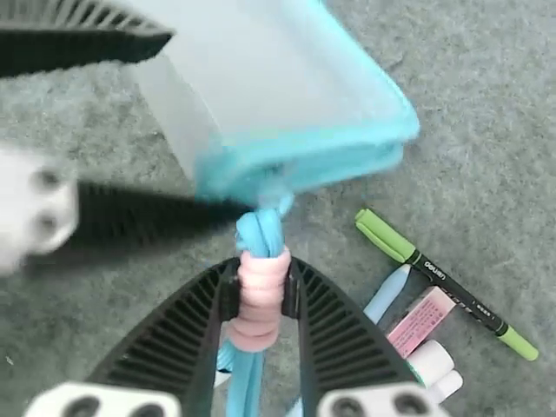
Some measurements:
Give the depth of the green pen @ 434,279 relative to the camera. No need to be exact.
25 cm
What's the distance from my viewpoint to the pale blue pen @ 387,294? No need to be exact.
25 cm
what is distance of the pink eraser @ 420,321 to the camera
No need to be exact.
24 cm
Say the depth of pixel 103,280. No need to be exact.
26 cm
Give the depth of the pink bead @ 260,294 relative to the camera. No need to be exact.
12 cm
Does pixel 301,24 fall at a range of less than 60 cm from the camera?
Yep
What is the depth value of pixel 486,23? No need to be exact.
26 cm
